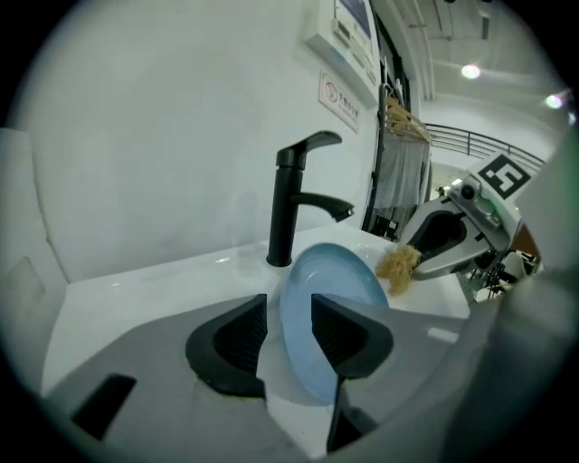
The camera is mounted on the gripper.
Estimate depth: the spot at pixel (332, 142). Use millimetres. Answer in JSON. -> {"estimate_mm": 132}
Where in the image can you see a tap? Answer in JSON. -> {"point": [288, 204]}
Estimate how far from the lens the spot at pixel (317, 248) is. Use millimetres. Answer in JSON. -> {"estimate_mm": 234}
Please report the distance between the lens and the plate. Use millimetres. Answer in JSON. -> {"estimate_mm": 240}
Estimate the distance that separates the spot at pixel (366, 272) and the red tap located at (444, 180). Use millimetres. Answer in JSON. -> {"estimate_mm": null}
